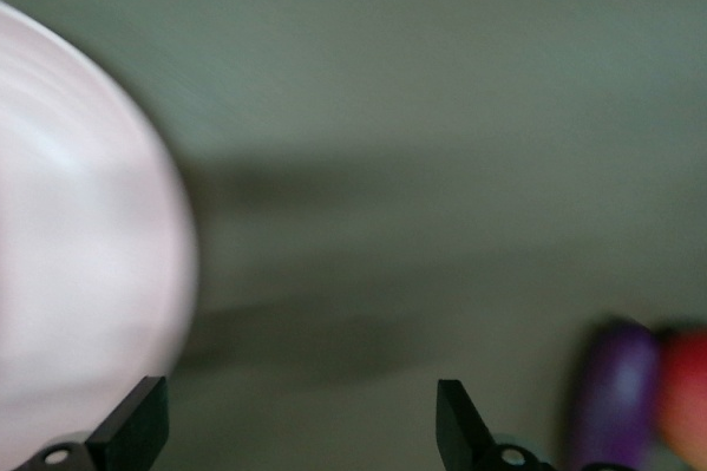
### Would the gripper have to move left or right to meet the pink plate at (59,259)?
From what I can see, left.

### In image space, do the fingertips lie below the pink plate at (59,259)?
Yes.

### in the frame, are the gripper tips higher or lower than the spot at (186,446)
In the frame, the gripper tips appear higher than the spot at (186,446).

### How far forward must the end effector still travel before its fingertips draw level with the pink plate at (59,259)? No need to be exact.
4 cm or so.

